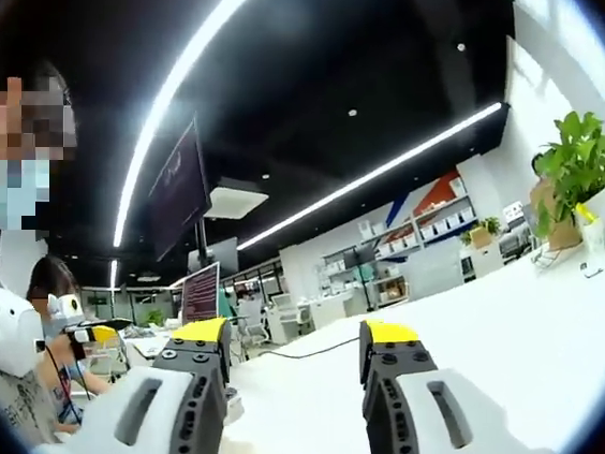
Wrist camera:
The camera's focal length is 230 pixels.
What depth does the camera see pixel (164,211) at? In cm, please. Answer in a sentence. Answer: I'd say 81 centimeters.
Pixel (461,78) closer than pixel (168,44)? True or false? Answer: False.
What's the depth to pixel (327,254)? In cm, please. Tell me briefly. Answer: 543 centimeters.
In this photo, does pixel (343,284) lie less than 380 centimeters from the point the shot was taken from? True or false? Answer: False.
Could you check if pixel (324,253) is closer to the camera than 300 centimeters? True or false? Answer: False.
